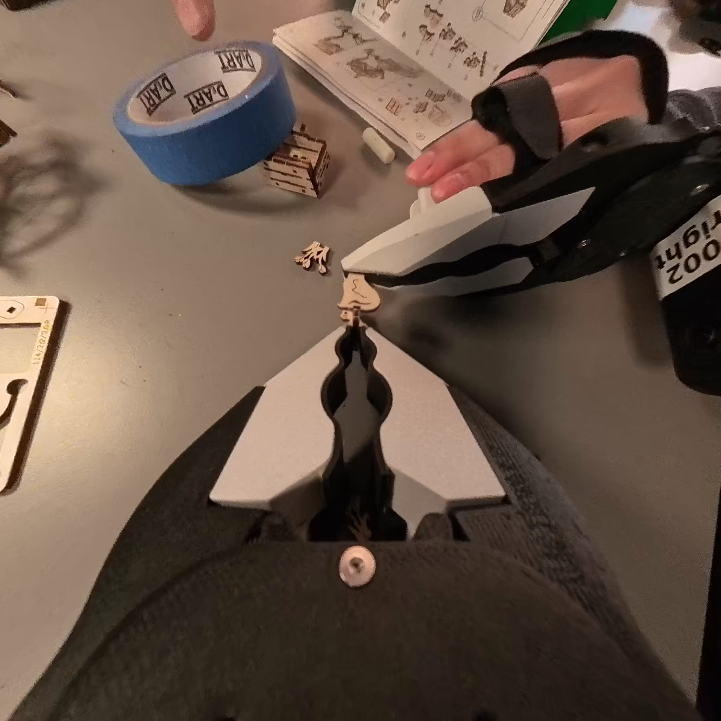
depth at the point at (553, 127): 114 mm
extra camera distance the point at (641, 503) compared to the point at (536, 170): 36 mm
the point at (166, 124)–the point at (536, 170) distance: 170 mm
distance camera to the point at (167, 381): 146 mm
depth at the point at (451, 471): 70 mm
